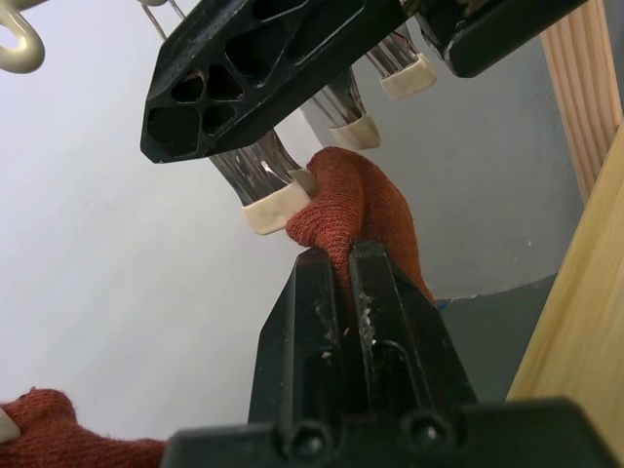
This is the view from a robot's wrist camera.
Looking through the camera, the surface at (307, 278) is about 79 millimetres away.
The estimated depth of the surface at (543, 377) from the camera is 221 millimetres.
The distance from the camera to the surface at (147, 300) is 733 millimetres.
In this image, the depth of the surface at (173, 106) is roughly 77 millimetres.
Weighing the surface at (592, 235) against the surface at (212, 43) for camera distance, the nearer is the surface at (212, 43).
